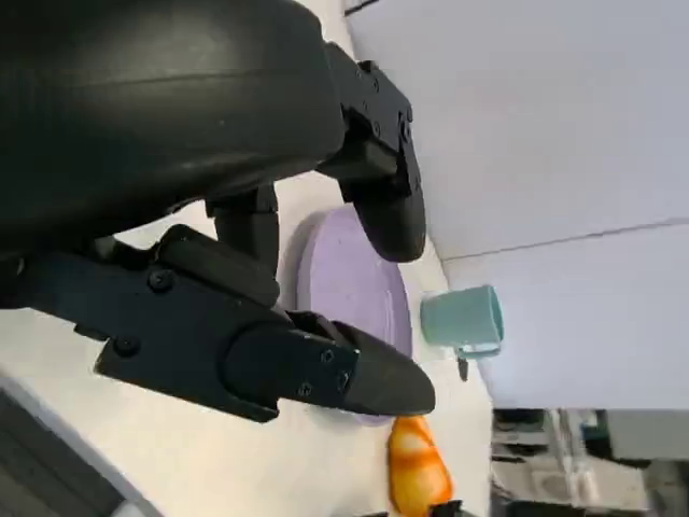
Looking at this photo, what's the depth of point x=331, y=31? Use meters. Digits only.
0.515
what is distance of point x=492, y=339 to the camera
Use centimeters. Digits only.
55.4
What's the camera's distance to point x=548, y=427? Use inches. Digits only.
57.7
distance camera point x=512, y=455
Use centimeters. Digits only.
195.8
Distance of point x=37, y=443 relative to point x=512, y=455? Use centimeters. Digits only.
186.7
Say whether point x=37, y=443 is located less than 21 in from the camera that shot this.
no
